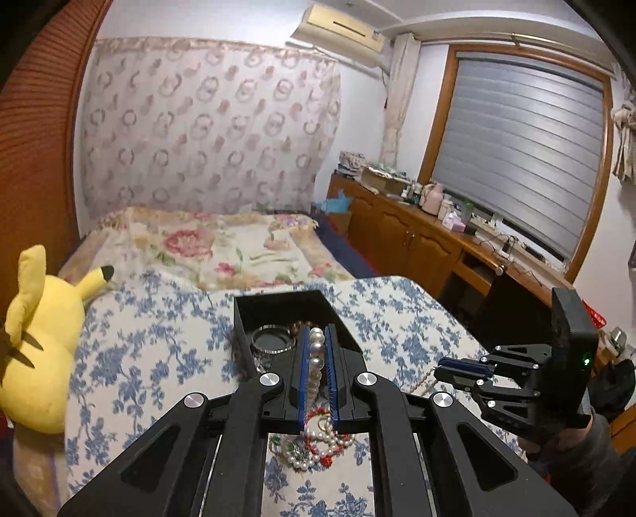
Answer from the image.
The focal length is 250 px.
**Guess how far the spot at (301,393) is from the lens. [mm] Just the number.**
74

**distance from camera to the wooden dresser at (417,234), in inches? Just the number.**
60

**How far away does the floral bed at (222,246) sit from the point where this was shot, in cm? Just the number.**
108

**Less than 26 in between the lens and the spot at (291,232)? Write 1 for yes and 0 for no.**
0

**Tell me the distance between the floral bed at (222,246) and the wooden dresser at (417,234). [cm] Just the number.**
120

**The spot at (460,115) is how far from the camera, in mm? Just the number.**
1464

